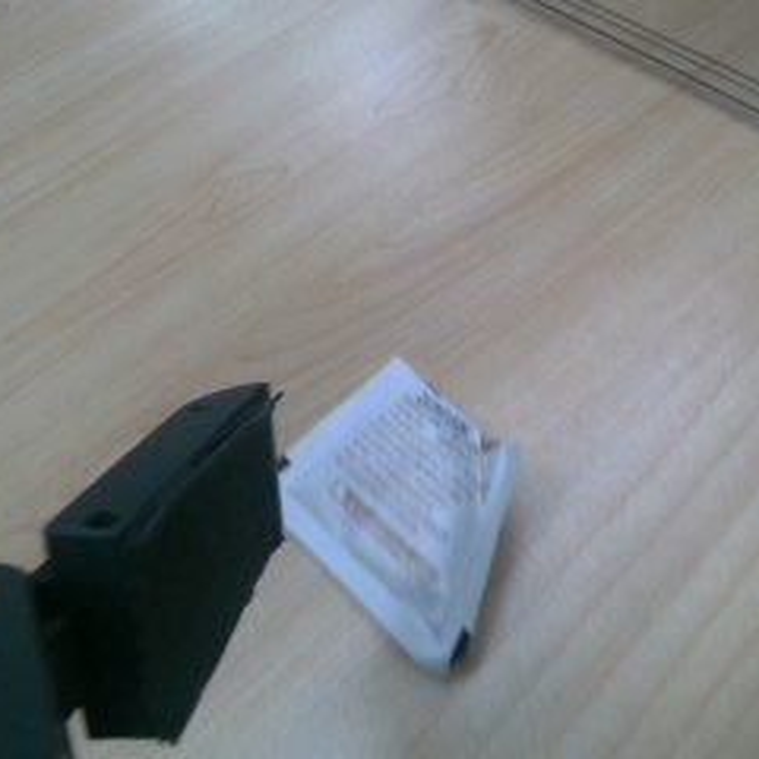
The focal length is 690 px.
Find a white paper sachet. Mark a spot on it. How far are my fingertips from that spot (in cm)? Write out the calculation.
Where the fingertips would meet: at (536, 425), depth ≈ 11.4 cm
White paper sachet: at (396, 475), depth ≈ 16.5 cm
Forward = object depth - fingertip depth = 16.5 - 11.4 = 5.1 cm
Right of the fingertips ≈ -2.9 cm
Down from the fingertips ≈ 1.6 cm
Straight-line distance = √(forward² + right² + down²) = √(5.1² + (-2.9)² + 1.6²) = 6.1 cm
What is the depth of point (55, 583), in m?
0.06
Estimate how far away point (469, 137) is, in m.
0.23
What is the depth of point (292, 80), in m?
0.25
